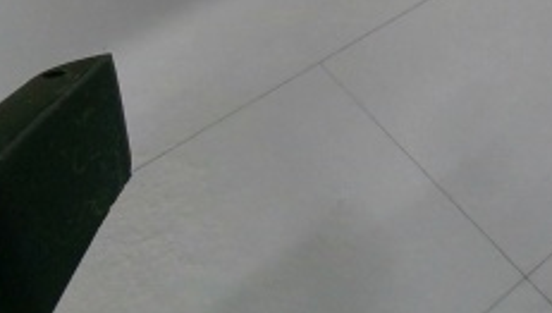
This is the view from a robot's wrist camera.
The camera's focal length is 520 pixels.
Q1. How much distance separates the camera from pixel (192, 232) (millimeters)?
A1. About 150 millimeters

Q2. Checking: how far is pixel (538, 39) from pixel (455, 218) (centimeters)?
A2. About 7.7 centimeters

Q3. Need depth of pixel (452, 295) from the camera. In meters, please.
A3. About 0.133 meters

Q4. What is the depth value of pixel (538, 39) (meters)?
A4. About 0.171 meters

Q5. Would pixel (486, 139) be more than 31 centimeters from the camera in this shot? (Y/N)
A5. N

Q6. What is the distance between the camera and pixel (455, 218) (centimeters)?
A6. About 14.3 centimeters

